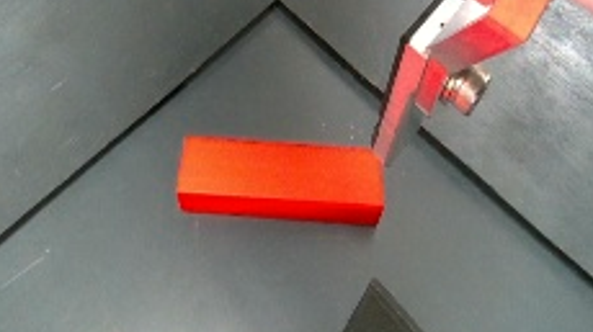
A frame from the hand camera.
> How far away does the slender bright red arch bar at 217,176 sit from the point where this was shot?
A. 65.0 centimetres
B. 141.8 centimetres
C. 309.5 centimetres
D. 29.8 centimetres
D
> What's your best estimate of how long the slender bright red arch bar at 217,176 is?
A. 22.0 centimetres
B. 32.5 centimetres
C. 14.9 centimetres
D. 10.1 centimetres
C
